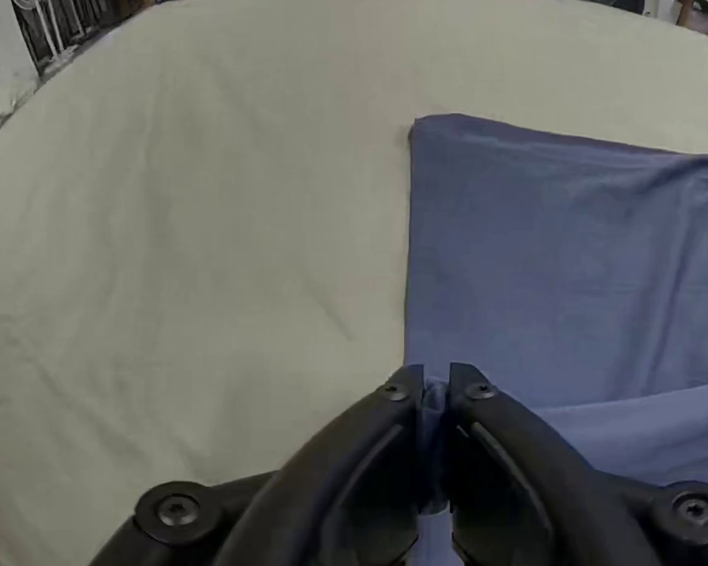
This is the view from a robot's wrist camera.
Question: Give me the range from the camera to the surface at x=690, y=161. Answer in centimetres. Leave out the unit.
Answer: 21.6

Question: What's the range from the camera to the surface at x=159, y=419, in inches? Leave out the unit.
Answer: 7.2

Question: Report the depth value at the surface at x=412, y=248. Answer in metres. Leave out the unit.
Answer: 0.223

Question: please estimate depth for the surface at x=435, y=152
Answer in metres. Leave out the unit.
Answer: 0.259

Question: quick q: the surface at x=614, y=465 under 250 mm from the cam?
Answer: Yes.

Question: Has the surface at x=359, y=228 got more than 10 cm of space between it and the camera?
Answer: Yes.

